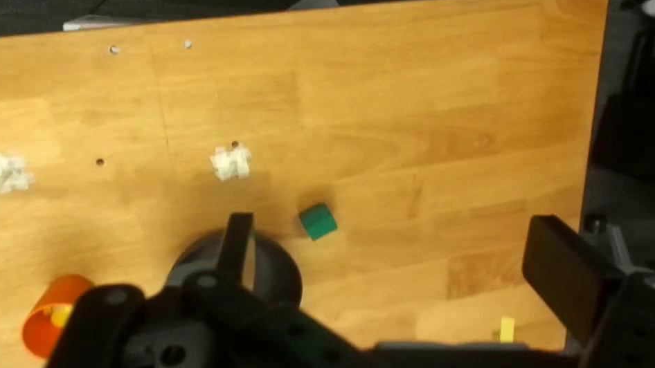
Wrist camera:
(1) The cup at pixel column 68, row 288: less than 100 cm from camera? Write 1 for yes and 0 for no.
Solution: 1
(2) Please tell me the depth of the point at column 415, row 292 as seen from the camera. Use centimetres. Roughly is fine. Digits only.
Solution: 77
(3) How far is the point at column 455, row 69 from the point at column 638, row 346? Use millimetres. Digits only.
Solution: 603
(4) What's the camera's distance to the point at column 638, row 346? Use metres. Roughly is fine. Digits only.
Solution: 0.09
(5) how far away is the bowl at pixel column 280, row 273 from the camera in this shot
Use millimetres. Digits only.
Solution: 665
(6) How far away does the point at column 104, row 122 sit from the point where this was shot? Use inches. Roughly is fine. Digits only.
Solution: 22
